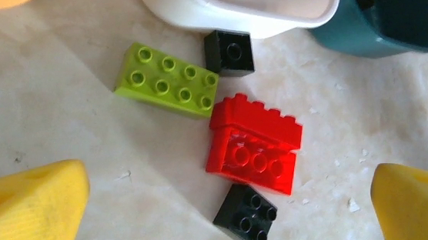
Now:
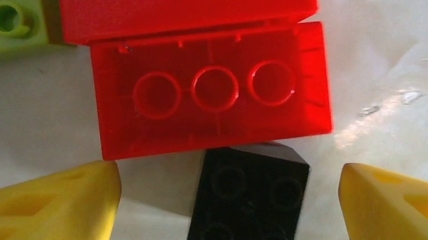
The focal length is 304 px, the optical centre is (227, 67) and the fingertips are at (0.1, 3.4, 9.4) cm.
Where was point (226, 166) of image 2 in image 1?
[255, 194]
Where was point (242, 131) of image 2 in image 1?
[263, 183]
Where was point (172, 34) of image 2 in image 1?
[254, 135]
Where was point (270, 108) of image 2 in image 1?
[272, 178]
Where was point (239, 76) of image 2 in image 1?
[268, 161]
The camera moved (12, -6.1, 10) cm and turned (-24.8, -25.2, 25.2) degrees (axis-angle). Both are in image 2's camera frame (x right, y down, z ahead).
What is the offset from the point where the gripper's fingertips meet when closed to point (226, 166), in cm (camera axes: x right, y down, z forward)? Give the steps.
Same point in image 1: (255, 194)
Lens distortion: small
With the camera's turn undone = (255, 194) rotated by (24.8, 25.2, -25.2) degrees = (426, 9)
Shift in x = 426 - 226 = 200 px
Pixels from centre = 426 - 227 = 199 px
Depth = (focal length * move right - pixels from centre * move ahead) / shift = (304 * 12 - 199 * 10) / 200 = (3648 - 1990) / 200 = 1658 / 200 = 8.3 cm
Right of the camera = (x - centre x) * depth / focal length = (226 - 227) * 8.3 / 304 = 0.0 cm
Down from the camera = (y - centre y) * depth / focal length = (166 - 67) * 8.3 / 304 = 2.7 cm
Offset = (right, down, depth) - fingertips = (0.0, 2.7, 8.3) - (0.1, 3.4, 9.4) = (-0.1, -0.7, -1.1) cm
Between the fingers? maybe
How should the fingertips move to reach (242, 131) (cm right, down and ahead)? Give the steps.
Same point in image 1: (263, 183)
Lens distortion: small
With the camera's turn undone = (263, 183) rotated by (24.8, 25.2, -25.2) degrees = (433, -6)
Shift in x = 433 - 242 = 191 px
Pixels from centre = 433 - 227 = 206 px
Depth = (focal length * move right - pixels from centre * move ahead) / shift = (304 * 12 - 206 * 10) / 191 = (3648 - 2060) / 191 = 1588 / 191 = 8.3 cm
Right of the camera = (x - centre x) * depth / focal length = (242 - 227) * 8.3 / 304 = 0.4 cm
Down from the camera = (y - centre y) * depth / focal length = (131 - 67) * 8.3 / 304 = 1.7 cm
Offset = (right, down, depth) - fingertips = (0.4, 1.7, 8.3) - (0.1, 3.4, 9.4) = (0.3, -1.7, -1.1) cm
Between the fingers? no
